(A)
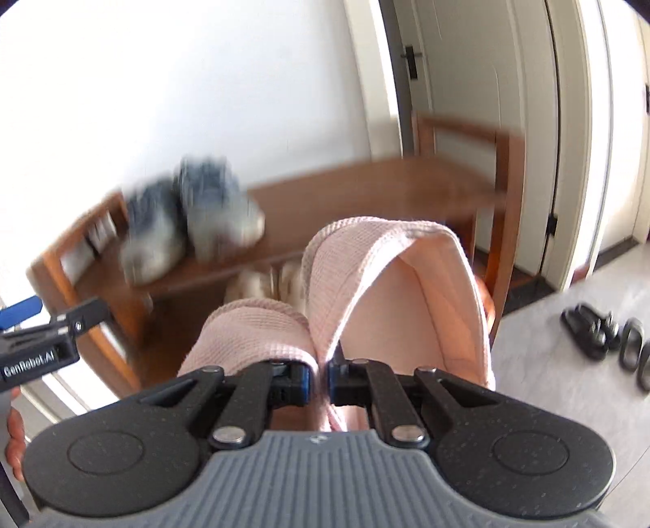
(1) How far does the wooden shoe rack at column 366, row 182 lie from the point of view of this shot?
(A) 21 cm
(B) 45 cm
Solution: B
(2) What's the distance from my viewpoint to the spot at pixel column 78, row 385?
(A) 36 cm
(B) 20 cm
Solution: A
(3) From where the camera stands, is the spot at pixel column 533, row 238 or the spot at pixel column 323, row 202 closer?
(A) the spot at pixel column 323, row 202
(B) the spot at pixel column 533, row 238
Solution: A
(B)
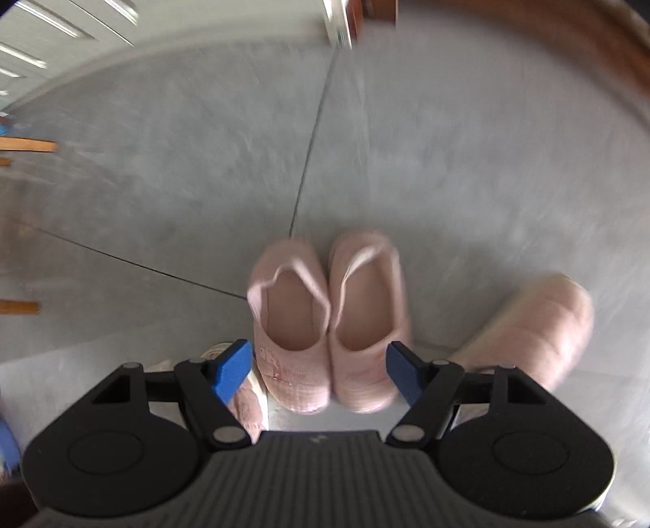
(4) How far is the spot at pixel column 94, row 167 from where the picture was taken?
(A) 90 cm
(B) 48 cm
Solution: B
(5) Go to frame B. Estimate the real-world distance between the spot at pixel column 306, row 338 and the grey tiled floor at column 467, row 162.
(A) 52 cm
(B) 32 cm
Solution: B
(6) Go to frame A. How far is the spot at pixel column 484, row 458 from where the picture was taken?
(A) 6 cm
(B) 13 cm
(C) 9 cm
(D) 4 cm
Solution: D
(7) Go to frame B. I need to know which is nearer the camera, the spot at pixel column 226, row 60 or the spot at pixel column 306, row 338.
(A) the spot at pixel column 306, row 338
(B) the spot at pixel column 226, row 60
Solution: A
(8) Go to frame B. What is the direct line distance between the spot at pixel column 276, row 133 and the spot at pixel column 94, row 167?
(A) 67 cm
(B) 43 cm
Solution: B
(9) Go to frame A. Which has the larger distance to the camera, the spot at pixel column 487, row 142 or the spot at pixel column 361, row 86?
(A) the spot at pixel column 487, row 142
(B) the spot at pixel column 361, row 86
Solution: B
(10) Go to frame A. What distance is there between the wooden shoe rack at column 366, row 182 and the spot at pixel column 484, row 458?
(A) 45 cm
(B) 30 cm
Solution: A
